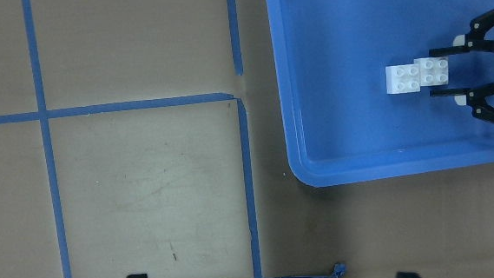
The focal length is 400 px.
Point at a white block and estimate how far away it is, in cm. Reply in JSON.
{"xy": [403, 76], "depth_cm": 46.2}
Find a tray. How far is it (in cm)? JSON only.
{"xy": [360, 7], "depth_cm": 47.2}
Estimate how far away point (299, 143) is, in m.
0.483
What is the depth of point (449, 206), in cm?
50.2
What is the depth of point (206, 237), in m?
0.506
